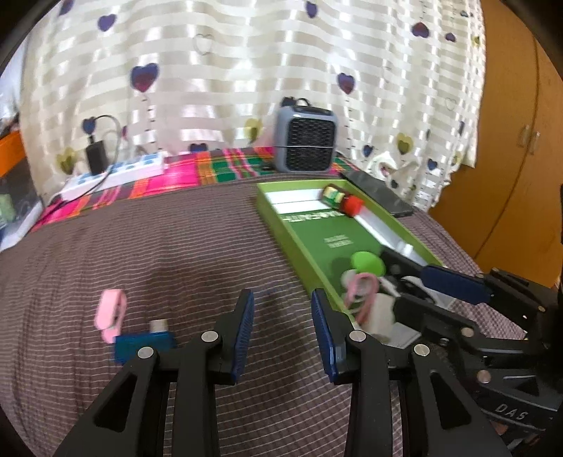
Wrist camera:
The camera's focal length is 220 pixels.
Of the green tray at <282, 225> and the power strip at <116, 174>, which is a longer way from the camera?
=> the power strip
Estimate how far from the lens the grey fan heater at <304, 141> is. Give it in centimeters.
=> roughly 34.2 cm
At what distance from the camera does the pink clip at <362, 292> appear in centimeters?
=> roughly 16.4 cm
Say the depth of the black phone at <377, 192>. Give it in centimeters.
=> roughly 36.0 cm
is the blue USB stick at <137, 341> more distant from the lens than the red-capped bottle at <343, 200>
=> no
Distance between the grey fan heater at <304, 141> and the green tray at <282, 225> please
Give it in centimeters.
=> roughly 20.2 cm
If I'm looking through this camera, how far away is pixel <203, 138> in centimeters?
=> roughly 44.2 cm
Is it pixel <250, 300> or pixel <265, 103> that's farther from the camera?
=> pixel <265, 103>
